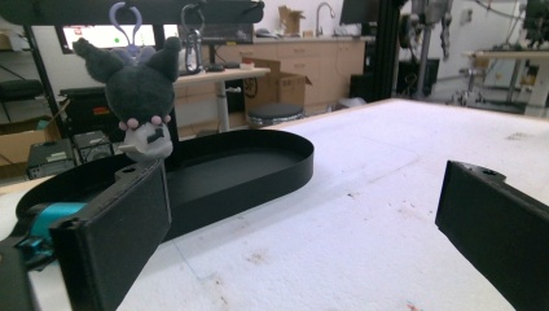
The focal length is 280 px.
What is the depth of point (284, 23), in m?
3.080
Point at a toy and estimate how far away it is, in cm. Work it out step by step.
Location: (137, 78)
Opposite edges: (127, 51), (129, 156)
Span in the image = √((129 − 127)² + (156 − 51)²) = 105 px
Actual span ≈ 10.7 cm
Depth = focal length × actual span ÷ span in the image = 280 × 10.7 ÷ 105 = 28.5 cm
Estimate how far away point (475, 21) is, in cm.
389.2
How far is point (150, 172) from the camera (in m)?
0.081
